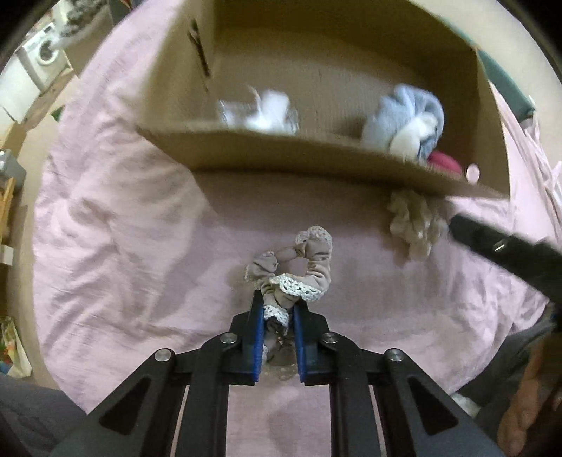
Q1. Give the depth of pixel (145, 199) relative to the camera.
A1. Roughly 13.6 centimetres.

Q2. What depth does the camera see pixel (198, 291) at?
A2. Roughly 13.0 centimetres.

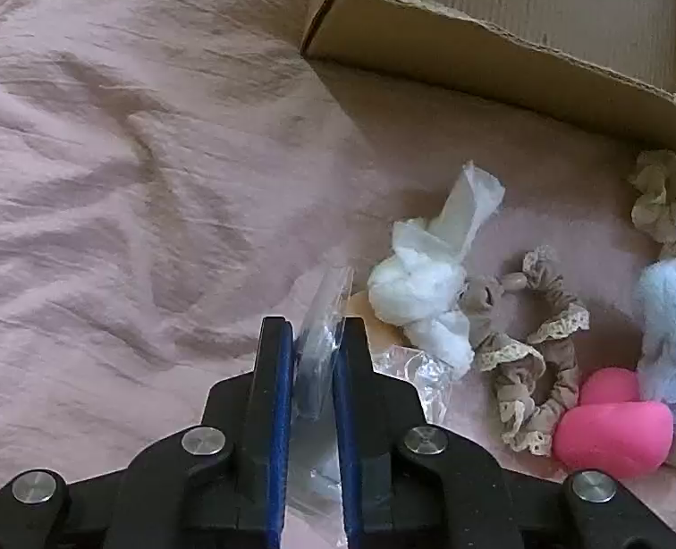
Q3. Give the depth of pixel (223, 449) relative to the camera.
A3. Roughly 7.6 centimetres.

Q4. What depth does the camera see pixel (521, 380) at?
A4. Roughly 20.1 centimetres.

